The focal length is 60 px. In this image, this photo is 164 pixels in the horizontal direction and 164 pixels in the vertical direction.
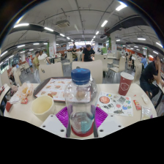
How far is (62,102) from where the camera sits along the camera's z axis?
1.023 ft

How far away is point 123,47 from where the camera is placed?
553.0cm

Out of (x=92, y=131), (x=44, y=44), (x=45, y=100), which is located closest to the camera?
(x=92, y=131)

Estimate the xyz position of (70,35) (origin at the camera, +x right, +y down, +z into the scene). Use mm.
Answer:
(-1334, -5250, 5773)

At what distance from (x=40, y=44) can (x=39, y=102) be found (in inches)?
321.29

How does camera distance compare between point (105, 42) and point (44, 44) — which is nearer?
point (44, 44)

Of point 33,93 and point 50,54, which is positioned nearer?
point 33,93

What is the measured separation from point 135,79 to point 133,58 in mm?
2961

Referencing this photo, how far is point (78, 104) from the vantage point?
0.085m

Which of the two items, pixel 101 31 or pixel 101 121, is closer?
pixel 101 121

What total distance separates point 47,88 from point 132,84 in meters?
0.704

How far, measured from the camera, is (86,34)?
592.7 centimetres

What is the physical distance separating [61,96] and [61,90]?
59 mm

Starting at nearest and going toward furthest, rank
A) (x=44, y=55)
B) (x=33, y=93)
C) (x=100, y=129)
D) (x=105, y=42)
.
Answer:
1. (x=100, y=129)
2. (x=33, y=93)
3. (x=44, y=55)
4. (x=105, y=42)

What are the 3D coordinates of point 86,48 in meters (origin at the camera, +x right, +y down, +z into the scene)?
(0.146, -1.324, 2.327)

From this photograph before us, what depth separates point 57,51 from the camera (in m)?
6.397

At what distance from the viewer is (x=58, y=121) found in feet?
0.243

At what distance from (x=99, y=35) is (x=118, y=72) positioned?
6870 millimetres

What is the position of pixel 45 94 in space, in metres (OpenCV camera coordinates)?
(-0.239, 0.081, 0.363)

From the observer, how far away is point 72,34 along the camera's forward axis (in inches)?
224.27

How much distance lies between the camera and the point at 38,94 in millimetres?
356

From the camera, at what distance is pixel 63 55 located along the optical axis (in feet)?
21.211

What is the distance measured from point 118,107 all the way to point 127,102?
0.076 metres
